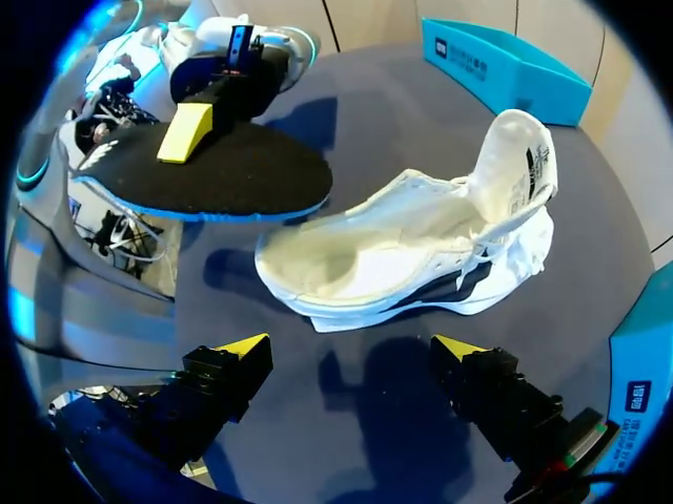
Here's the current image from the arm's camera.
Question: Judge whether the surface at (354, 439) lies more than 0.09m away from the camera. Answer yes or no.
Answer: yes

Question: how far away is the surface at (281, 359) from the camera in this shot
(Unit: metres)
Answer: 0.22m

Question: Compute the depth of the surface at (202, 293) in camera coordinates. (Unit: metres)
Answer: 0.27m

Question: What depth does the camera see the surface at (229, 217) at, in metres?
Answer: 0.09m

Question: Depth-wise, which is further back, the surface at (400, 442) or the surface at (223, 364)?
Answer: the surface at (400, 442)

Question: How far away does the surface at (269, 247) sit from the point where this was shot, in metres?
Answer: 0.13m

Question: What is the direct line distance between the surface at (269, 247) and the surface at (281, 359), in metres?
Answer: 0.15m

